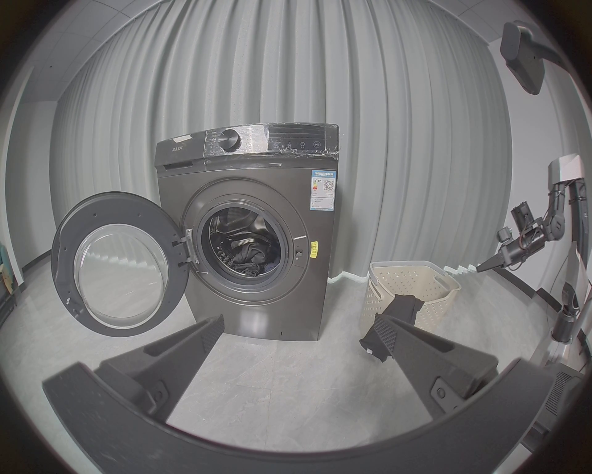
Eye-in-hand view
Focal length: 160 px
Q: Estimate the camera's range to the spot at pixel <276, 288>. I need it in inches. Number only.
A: 21.8
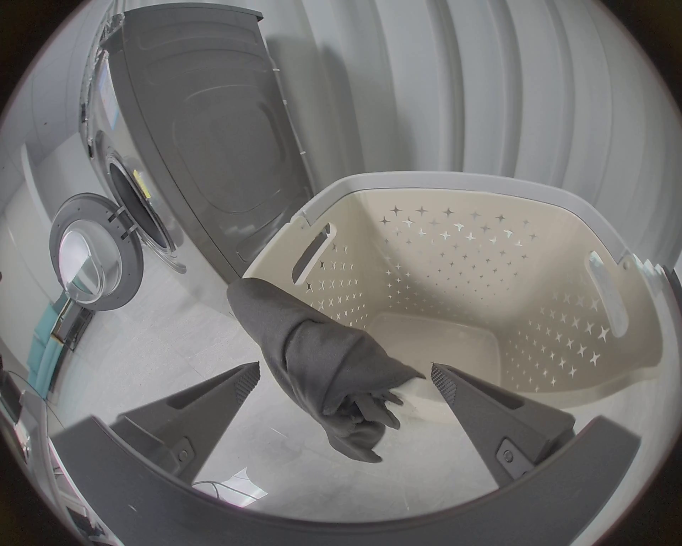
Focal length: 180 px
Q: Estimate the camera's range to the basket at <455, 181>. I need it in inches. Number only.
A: 8.5
